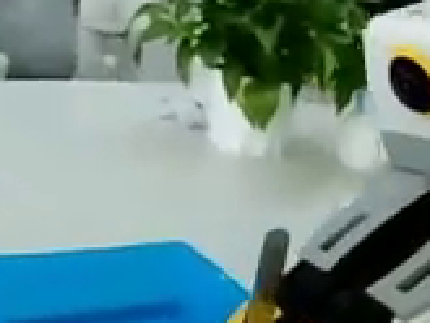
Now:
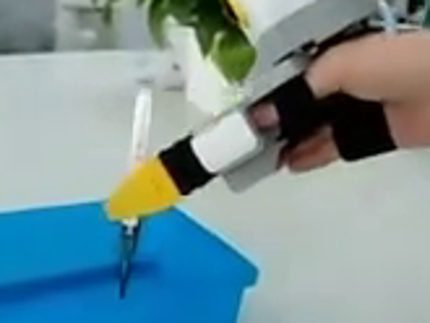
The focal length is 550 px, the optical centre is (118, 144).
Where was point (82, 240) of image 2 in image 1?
[120, 282]
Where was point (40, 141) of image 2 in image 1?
[67, 173]
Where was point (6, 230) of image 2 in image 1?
[46, 267]
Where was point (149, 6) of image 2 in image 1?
[178, 46]
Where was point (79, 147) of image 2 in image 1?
[105, 181]
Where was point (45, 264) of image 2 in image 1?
[79, 300]
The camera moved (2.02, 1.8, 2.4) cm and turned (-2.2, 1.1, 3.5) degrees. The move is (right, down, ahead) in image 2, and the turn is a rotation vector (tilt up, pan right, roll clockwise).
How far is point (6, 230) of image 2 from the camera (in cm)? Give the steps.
Match in image 1: (46, 267)
Lens distortion: small
With the camera's turn undone = (46, 267) rotated by (2.2, -1.1, -3.5) degrees = (43, 250)
Parallax in x = 43 - 6 = 37 px
Pixels from centre = 43 - 118 = -75 px
Depth = (focal length * move right - pixels from centre * move ahead) / parallax = (550 * 2.02 - (-75) * 2.4) / 37 = (1111 - (-180)) / 37 = 1291 / 37 = 34.9 cm
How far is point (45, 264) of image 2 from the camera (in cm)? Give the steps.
Match in image 1: (79, 300)
Lens distortion: too large to triangulate
Estimated depth ≈ 35.9 cm
